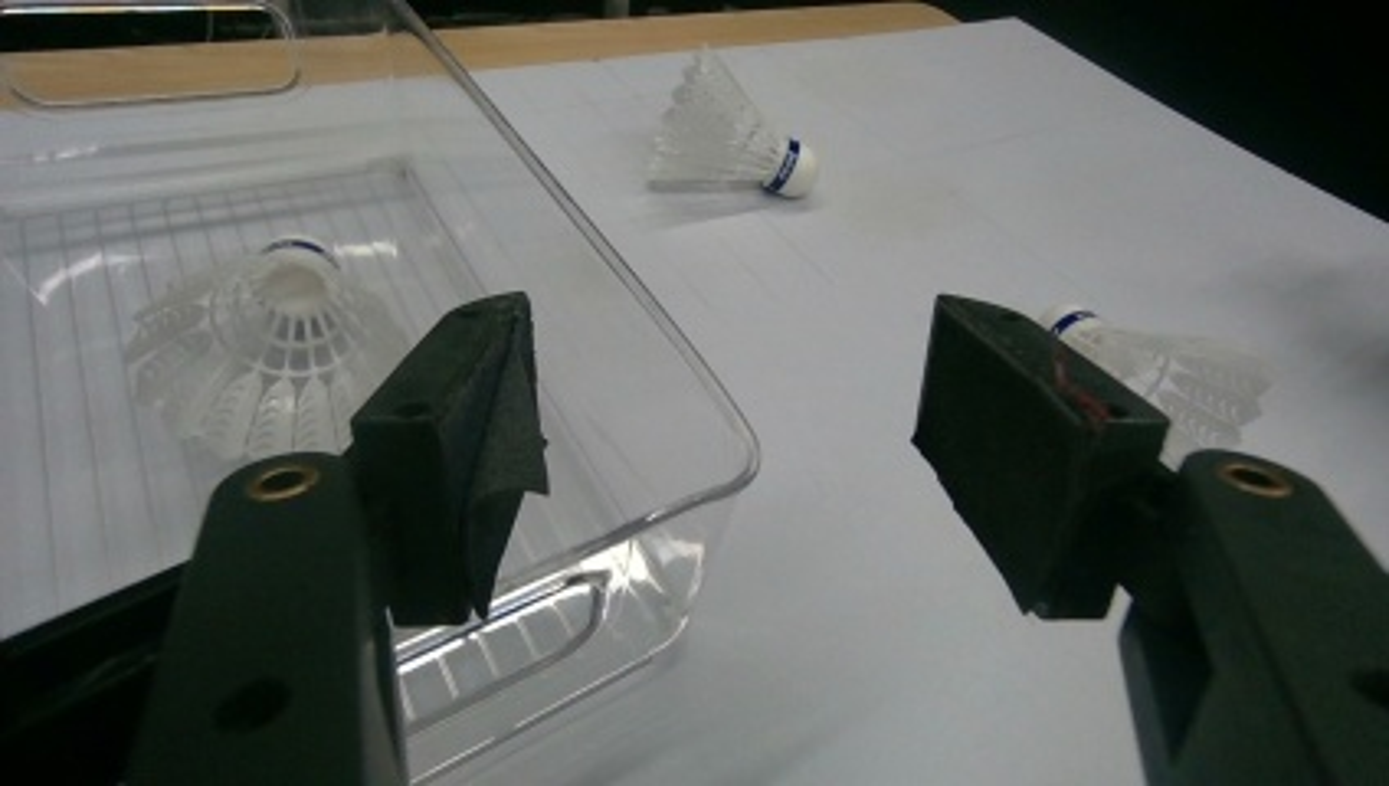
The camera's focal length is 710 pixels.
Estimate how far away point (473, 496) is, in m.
0.082
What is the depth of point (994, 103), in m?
0.486
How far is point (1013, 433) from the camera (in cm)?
8.7
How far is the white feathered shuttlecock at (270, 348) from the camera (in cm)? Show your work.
Real span ≈ 6.7 cm
Endpoints: (187, 437), (342, 273)
Span in pixels = √((342 - 187)² + (437 - 273)²) = 226 px
Distance from the camera = focal length × real span / span in pixels = 710 × 6.7 / 226 = 21.0 cm
